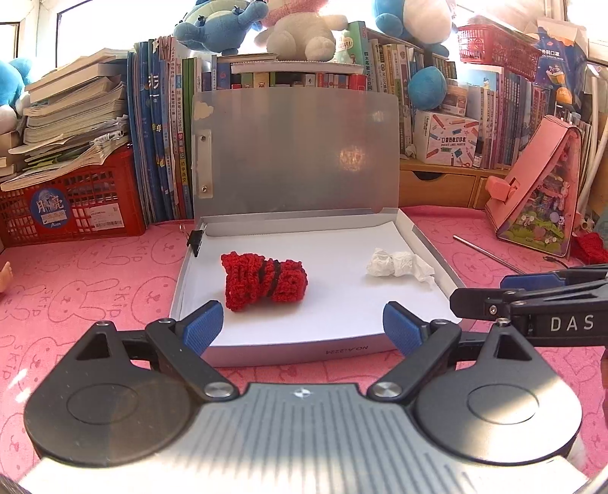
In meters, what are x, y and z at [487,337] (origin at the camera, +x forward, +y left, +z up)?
(0.081, -0.065, -0.035)

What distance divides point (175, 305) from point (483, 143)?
0.58 metres

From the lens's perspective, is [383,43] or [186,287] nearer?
[186,287]

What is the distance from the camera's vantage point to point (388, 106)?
39.9 centimetres

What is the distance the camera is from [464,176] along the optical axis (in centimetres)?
48.3

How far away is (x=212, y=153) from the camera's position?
0.38 meters

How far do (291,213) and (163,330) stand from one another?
1.070 ft

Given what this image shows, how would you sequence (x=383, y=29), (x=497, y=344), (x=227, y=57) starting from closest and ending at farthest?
1. (x=497, y=344)
2. (x=227, y=57)
3. (x=383, y=29)

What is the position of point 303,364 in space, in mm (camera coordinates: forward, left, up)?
(231, 0, -109)

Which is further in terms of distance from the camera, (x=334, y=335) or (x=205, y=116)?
(x=205, y=116)

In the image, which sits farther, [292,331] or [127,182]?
[127,182]

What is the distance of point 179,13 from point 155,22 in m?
0.06

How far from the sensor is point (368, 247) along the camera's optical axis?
15.14 inches

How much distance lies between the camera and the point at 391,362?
0.23m

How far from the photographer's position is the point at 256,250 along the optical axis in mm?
374

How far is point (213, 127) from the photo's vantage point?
1.230 ft

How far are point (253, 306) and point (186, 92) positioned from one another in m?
0.32

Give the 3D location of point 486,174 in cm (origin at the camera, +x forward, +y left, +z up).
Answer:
(48.5, -37.4, 13.1)

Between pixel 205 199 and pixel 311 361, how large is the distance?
0.28 metres

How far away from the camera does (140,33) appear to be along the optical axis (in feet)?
1.39

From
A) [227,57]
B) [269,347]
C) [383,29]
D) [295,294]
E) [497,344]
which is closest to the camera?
[497,344]

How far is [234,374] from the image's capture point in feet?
0.72

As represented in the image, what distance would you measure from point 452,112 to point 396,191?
0.20 m
